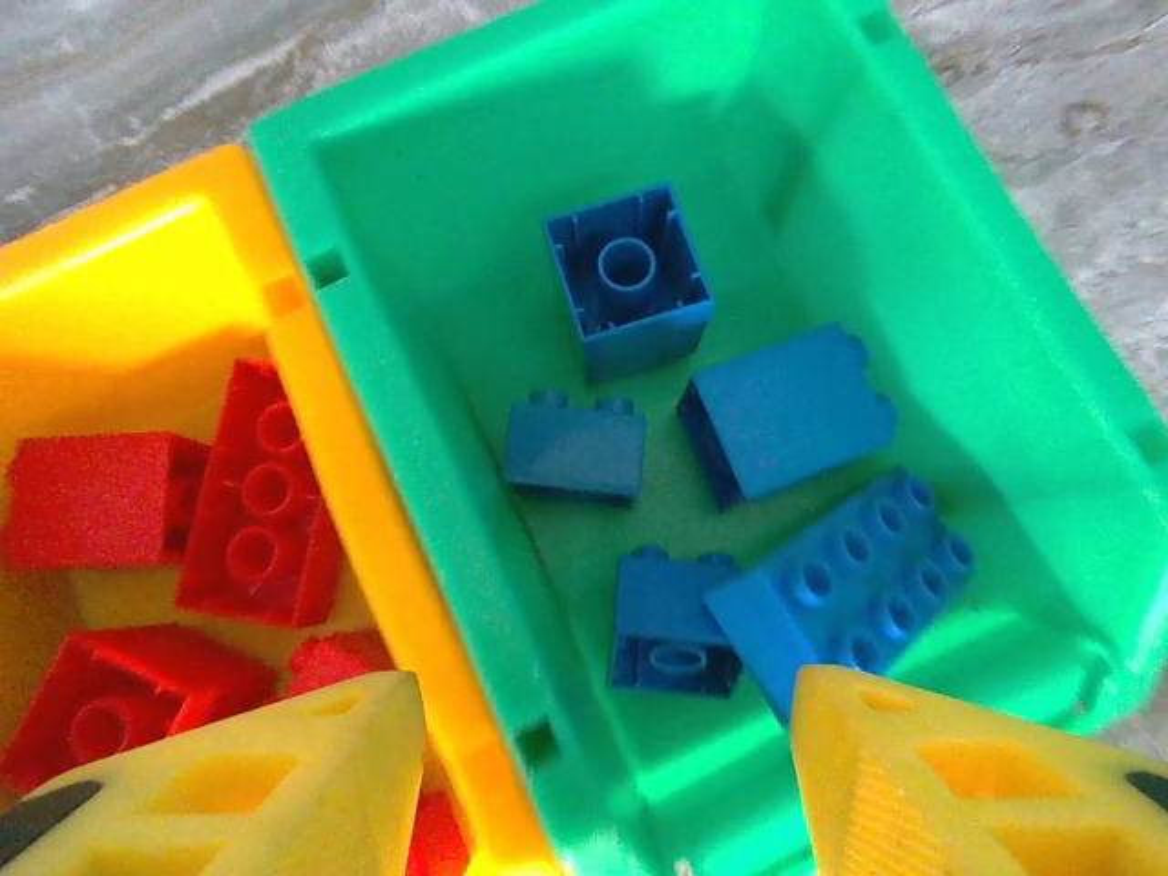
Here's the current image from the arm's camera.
Prompt: If a printer prints this photo starting from its bottom edge, which of the blue lego at 785,411 or the blue brick at 853,588 gets printed first? Return JSON.
Response: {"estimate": "the blue brick"}

Prompt: With x growing to the right, is centre_x minus the blue lego at 785,411's x less than zero? Return JSON.
Response: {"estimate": "yes"}

